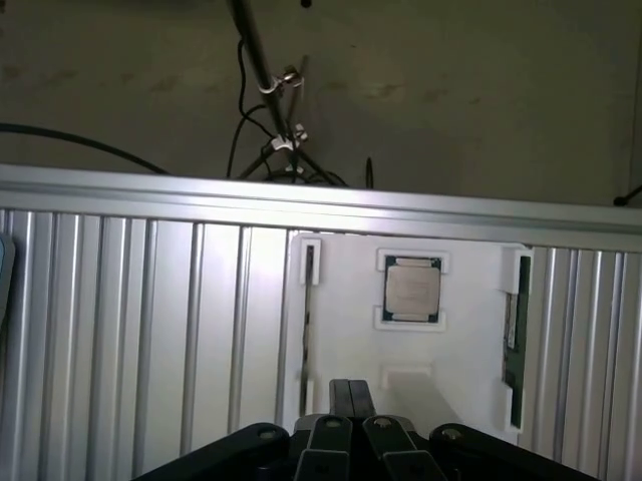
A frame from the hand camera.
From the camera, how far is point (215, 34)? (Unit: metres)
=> 1.172
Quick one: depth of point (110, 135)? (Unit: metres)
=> 1.151
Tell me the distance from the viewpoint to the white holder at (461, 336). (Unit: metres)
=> 0.324
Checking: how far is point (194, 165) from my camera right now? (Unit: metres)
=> 1.154
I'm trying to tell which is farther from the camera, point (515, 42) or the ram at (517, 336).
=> point (515, 42)
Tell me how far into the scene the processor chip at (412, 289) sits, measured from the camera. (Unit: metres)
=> 0.311
